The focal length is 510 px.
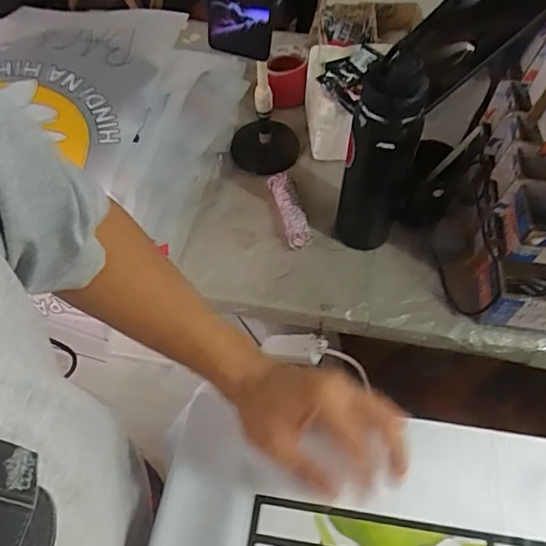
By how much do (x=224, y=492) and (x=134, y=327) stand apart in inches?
6.16

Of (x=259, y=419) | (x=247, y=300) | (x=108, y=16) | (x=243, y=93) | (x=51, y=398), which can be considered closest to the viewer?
(x=51, y=398)

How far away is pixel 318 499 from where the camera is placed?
418 millimetres

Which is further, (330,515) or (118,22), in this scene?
(118,22)

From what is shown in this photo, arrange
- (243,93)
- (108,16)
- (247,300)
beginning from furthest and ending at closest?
(243,93), (108,16), (247,300)

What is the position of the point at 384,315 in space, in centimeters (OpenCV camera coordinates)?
(14.7, 5.6, 67.0)

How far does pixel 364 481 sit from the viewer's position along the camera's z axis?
1.255ft

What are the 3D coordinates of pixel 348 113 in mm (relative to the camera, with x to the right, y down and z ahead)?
(108, -228, 730)

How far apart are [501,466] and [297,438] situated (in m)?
0.189

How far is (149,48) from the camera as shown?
0.727m

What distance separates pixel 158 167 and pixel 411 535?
556mm

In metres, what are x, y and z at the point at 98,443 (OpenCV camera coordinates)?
(-0.116, 0.113, 0.338)

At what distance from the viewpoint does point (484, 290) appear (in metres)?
0.666

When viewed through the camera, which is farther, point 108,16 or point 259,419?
point 108,16

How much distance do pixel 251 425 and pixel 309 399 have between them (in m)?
0.052

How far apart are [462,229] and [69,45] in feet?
2.046

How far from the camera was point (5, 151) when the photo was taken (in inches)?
11.05

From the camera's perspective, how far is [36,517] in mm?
258

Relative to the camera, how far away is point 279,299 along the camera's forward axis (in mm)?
683

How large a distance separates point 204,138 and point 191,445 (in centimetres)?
53.8

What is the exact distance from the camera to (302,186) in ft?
2.689

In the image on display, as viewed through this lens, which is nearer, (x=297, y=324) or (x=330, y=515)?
(x=330, y=515)

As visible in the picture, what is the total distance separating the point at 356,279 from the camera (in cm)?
69.1
